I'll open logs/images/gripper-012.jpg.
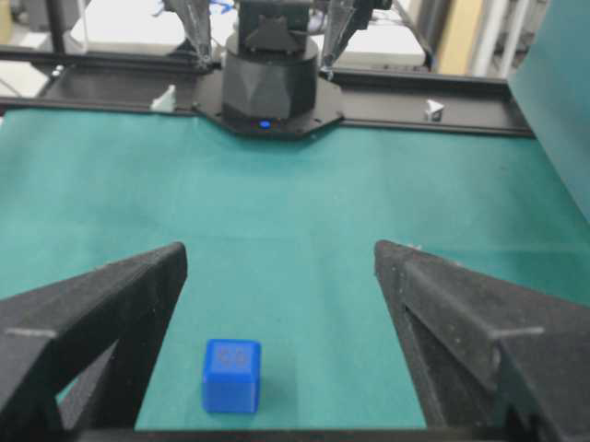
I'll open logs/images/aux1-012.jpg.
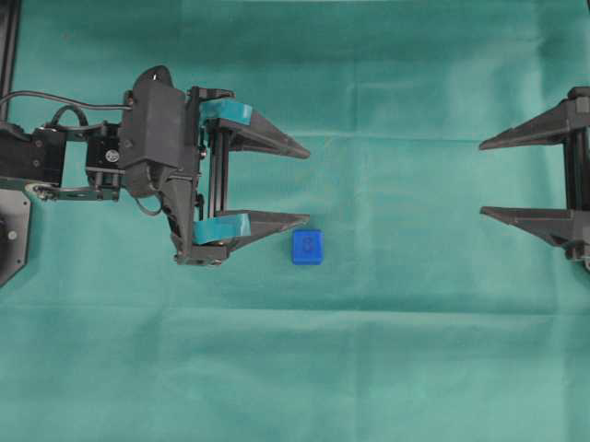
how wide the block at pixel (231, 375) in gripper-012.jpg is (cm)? 3.9
